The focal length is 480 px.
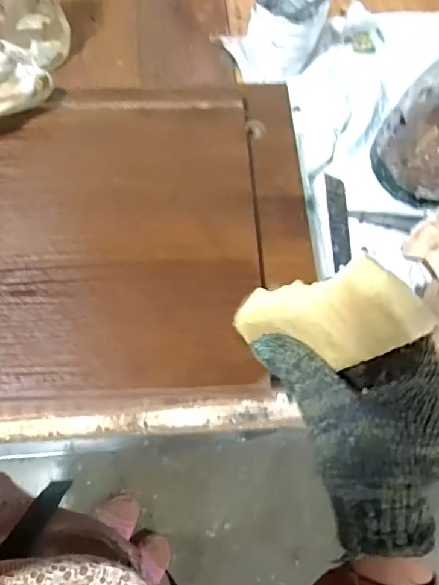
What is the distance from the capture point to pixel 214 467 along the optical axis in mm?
1159

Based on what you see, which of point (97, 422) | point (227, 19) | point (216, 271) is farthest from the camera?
point (227, 19)

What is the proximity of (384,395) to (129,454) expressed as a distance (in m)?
1.00

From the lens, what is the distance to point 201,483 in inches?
45.37

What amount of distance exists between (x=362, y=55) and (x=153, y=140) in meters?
0.30

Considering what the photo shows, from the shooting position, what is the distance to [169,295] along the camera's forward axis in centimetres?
28.7

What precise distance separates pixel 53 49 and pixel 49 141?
20.0 cm

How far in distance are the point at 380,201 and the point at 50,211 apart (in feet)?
1.01

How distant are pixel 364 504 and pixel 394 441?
3.5cm

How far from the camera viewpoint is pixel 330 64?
19.85 inches

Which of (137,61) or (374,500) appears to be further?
(137,61)

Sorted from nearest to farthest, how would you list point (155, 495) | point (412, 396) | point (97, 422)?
point (412, 396) < point (97, 422) < point (155, 495)

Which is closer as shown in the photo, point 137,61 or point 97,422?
point 97,422

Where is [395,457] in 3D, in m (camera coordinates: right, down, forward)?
(0.082, 0.078, 0.227)

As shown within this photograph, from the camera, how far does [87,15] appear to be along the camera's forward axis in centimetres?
50.4

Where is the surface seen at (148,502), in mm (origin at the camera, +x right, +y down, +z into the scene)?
(-174, 508, 1126)

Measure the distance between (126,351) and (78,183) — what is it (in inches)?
4.59

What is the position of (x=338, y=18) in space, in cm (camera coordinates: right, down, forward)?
(12.5, -29.2, 53.2)

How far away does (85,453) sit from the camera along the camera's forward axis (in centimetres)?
112.0

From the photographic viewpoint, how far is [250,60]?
0.48 meters

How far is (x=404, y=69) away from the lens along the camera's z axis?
0.50m

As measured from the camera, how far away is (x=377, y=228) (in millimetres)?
457
